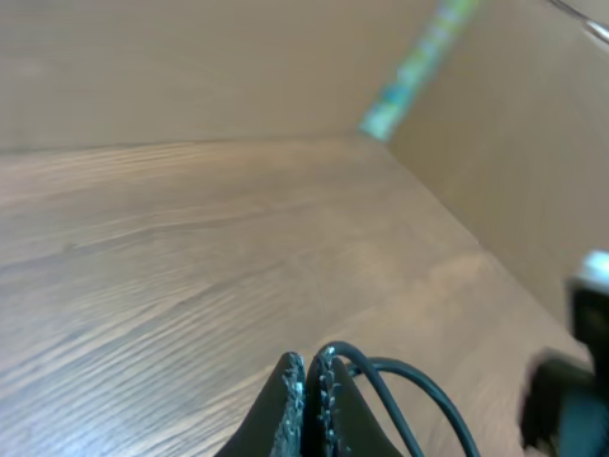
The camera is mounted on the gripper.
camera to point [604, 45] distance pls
0.679 m
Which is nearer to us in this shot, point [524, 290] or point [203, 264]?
point [203, 264]
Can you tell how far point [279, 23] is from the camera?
0.613 m
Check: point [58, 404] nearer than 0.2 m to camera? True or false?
false
